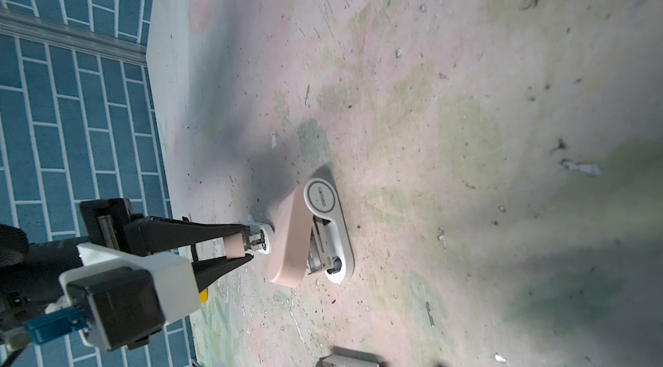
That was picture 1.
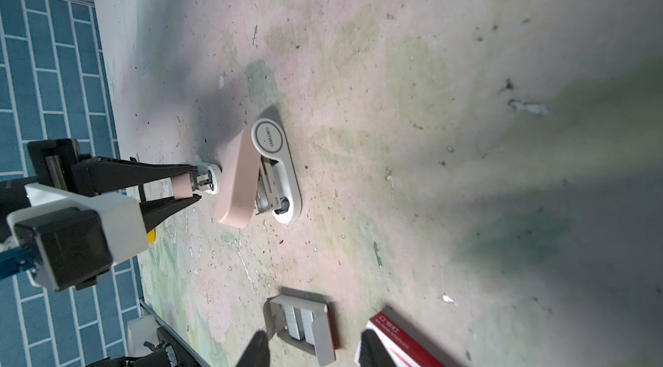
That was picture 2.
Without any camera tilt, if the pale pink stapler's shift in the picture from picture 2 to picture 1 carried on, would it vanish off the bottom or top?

bottom

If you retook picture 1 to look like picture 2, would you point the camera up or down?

down

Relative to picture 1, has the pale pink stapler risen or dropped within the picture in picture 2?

risen

